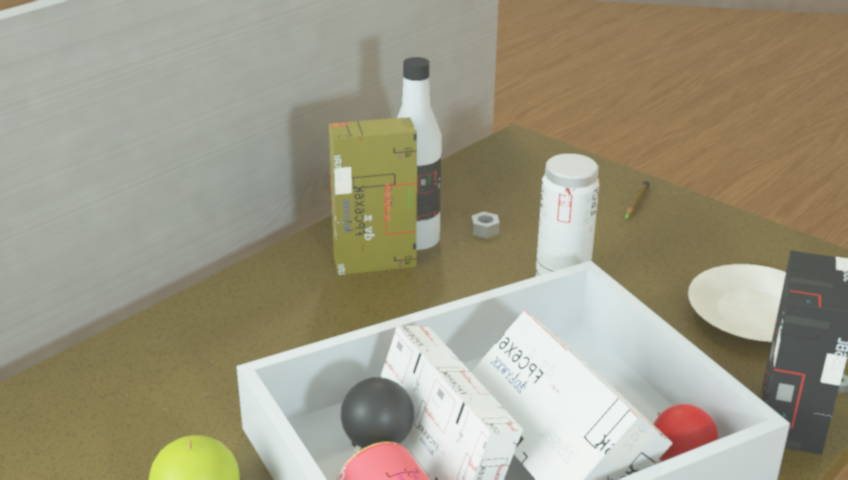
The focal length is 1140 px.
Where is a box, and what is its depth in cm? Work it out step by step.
Location: (374, 194)
Opposite edges: (332, 197), (416, 194)
Span in pixels = sqrt((416 - 332)^2 + (197 - 194)^2) = 84 px
Actual span ≈ 9.6 cm
Depth = focal length * actual span / span in pixels = 1140 * 9.6 / 84 = 130.3 cm
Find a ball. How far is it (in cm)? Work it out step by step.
Location: (377, 412)
Opposite edges: (340, 416), (413, 406)
Span in pixels = sqrt((413 - 340)^2 + (416 - 406)^2) = 74 px
Actual span ≈ 6.6 cm
Depth = focal length * actual span / span in pixels = 1140 * 6.6 / 74 = 101.7 cm
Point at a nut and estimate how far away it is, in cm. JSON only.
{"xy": [485, 225], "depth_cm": 139.9}
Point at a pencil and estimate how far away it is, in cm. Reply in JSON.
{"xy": [637, 198], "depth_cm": 147.6}
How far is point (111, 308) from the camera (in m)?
1.295
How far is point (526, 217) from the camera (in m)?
1.451
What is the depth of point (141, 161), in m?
1.252
